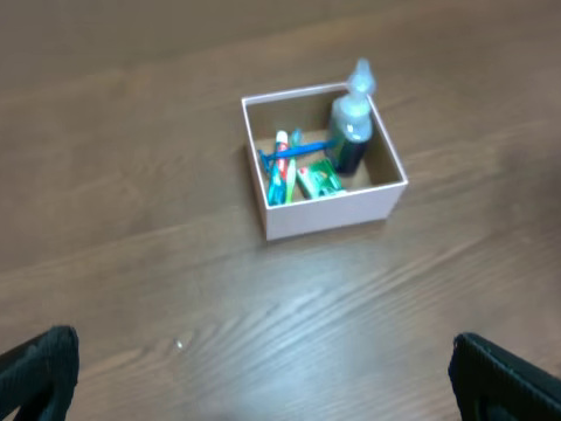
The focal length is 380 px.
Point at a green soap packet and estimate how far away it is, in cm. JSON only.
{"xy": [317, 176], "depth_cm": 57.0}
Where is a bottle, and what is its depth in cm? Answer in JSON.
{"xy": [351, 123], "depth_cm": 51.1}
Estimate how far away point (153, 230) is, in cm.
56.0
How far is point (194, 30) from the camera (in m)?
0.73
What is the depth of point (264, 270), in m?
0.53
